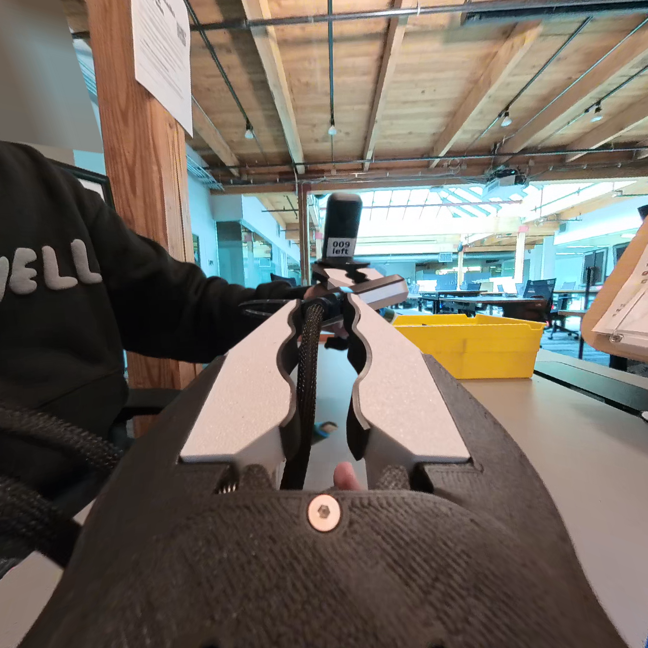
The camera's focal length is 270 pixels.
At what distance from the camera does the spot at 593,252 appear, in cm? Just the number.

243.0

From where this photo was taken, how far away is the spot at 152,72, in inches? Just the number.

31.4

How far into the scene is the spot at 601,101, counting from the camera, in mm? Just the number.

3733

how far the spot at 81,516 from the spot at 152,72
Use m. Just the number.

1.112

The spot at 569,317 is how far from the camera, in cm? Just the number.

481.2

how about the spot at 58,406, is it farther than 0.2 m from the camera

Yes

